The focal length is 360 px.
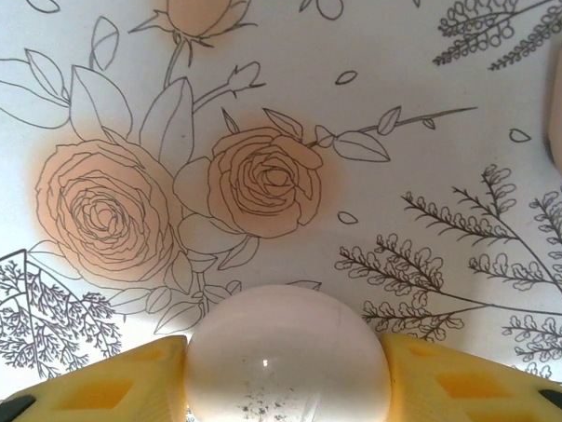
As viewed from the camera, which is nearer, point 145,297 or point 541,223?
point 541,223

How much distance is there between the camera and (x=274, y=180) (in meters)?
0.082

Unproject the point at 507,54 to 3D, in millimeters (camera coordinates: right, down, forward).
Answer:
(42, -29, 67)

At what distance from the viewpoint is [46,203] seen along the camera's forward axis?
3.64 inches

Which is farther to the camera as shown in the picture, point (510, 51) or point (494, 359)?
point (494, 359)

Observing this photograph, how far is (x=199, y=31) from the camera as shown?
2.86 inches

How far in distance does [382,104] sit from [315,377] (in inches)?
2.25

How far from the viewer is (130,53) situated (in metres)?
0.076

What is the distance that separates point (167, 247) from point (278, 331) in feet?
0.120

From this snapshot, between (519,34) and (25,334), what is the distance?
148 millimetres

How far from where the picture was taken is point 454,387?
0.071 meters

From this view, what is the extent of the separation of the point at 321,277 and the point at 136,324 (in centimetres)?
5.5

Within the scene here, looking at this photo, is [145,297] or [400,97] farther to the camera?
[145,297]

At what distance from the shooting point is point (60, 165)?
8.8cm

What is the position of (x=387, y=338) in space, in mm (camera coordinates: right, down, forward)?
(25, 30, 85)

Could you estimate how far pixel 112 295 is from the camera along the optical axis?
0.100 m

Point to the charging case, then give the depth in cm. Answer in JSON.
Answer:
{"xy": [287, 359], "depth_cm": 7.4}

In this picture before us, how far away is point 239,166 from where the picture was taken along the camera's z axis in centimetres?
8.2
